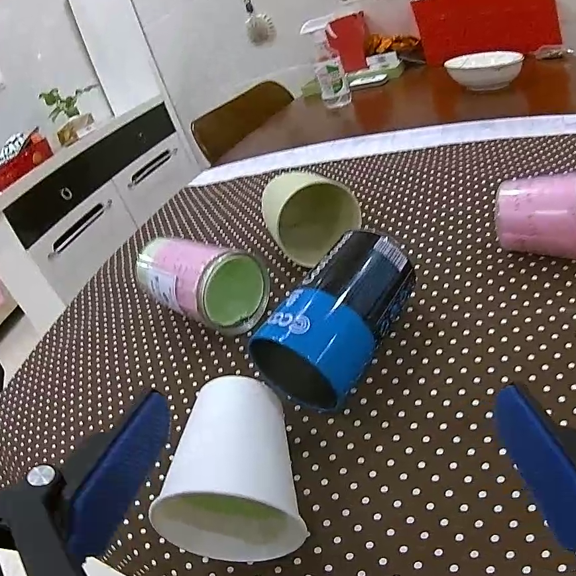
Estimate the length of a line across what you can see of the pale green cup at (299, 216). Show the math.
Physical size ≈ 7.8 cm
Opposite edges: (273, 239), (340, 182)
Size in the image = √((340 − 273)² + (239 − 182)²) = 88 px
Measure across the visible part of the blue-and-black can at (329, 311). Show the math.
Physical size ≈ 6.1 cm
Opposite edges: (293, 290), (379, 342)
Size in the image = √((379 − 293)² + (342 − 290)²) = 100 px
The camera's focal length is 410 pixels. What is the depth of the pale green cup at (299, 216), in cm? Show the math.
Distance from the camera = focal length × physical size ÷ size in the image = 410 × 7.8 ÷ 88 = 36.3 cm
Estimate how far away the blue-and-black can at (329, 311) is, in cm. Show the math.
Distance from the camera = focal length × physical size ÷ size in the image = 410 × 6.1 ÷ 100 = 25.0 cm
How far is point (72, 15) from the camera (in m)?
1.335
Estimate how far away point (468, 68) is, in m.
0.687
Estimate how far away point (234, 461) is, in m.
0.166
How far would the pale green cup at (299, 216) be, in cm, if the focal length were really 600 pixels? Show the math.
Distance from the camera = focal length × physical size ÷ size in the image = 600 × 7.8 ÷ 88 = 53.2 cm
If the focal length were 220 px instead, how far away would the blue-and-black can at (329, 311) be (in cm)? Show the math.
Distance from the camera = focal length × physical size ÷ size in the image = 220 × 6.1 ÷ 100 = 13.4 cm
